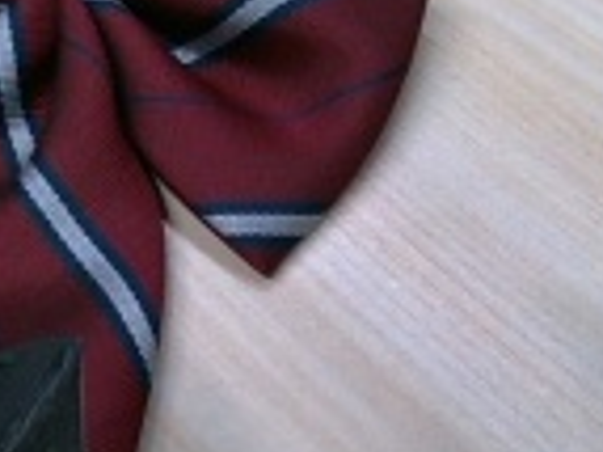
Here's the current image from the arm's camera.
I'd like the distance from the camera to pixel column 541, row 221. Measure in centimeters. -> 14.4 centimeters.
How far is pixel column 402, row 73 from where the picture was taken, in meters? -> 0.147 meters.
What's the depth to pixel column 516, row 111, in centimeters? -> 15.3 centimeters.
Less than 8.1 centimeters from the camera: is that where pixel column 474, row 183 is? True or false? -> False.
